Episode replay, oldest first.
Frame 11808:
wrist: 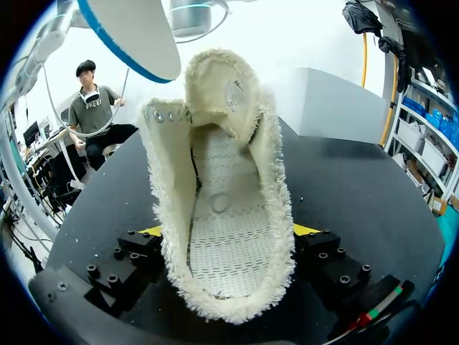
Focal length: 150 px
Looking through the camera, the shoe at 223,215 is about 12 cm away.
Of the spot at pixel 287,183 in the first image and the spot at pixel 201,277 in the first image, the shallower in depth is the spot at pixel 201,277 in the first image.
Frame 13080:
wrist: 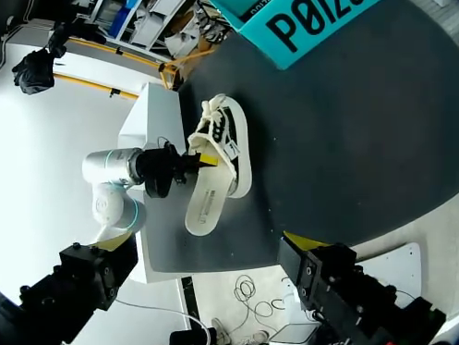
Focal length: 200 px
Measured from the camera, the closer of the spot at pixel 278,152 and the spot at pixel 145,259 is the spot at pixel 278,152.
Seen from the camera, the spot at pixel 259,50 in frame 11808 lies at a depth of 106 cm.
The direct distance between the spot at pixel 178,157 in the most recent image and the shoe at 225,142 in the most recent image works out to 11 cm.
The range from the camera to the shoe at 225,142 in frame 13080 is 40 cm.
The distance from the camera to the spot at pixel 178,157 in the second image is 42 cm.
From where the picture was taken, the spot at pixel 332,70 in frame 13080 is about 31 cm away.
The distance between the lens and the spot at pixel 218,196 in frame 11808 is 14 cm.
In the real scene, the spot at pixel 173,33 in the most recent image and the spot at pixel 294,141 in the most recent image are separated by 249 cm, point to point.
